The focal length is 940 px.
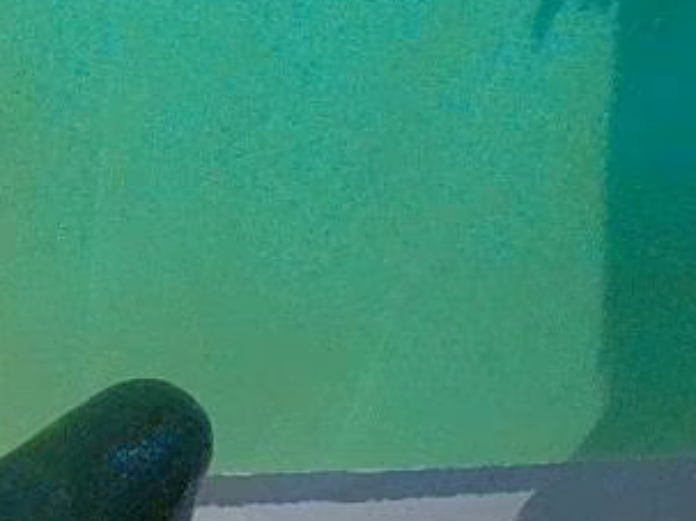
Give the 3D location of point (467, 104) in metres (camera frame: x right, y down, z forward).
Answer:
(0.025, -0.032, 0.201)

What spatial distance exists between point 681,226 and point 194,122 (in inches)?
5.04

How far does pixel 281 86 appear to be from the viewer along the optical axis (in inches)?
7.49

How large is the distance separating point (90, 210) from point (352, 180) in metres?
0.056

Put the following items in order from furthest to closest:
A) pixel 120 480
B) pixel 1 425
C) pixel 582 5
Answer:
pixel 1 425, pixel 582 5, pixel 120 480

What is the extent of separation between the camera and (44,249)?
0.678ft

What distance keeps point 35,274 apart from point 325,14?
3.41 inches

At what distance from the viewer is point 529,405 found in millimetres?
286

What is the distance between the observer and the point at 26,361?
22.9 centimetres

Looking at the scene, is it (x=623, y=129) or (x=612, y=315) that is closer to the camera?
(x=623, y=129)

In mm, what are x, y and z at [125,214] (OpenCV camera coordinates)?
(-47, -9, 204)

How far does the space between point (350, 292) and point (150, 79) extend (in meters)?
0.074

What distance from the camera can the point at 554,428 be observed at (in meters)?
0.299

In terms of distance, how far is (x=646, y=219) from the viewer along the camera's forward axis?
23.6cm

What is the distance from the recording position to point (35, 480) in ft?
0.253

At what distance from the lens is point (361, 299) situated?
234mm

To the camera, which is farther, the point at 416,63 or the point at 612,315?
the point at 612,315

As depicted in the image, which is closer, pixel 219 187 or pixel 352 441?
pixel 219 187

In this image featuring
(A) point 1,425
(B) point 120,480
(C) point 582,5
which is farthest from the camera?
(A) point 1,425

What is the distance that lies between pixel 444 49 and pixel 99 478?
0.132m

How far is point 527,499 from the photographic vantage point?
352mm

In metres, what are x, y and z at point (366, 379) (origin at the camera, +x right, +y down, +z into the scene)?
(0.005, 0.033, 0.258)

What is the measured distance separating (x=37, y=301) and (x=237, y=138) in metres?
0.062
